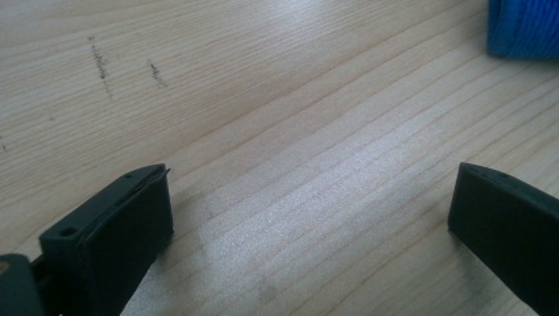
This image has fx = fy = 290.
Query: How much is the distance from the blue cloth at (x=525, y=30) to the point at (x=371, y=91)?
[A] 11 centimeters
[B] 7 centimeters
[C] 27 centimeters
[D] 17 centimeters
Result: [B]
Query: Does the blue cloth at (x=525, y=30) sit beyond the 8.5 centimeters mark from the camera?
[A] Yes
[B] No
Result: [A]
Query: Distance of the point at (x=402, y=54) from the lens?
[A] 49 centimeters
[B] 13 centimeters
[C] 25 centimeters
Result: [B]
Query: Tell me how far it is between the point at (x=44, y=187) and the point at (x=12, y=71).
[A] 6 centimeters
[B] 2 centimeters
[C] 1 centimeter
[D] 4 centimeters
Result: [A]
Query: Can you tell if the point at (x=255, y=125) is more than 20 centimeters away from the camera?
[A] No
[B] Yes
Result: [A]
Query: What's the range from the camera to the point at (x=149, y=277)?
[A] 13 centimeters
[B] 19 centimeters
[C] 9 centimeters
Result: [C]
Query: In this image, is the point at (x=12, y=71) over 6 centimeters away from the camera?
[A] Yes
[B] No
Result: [A]
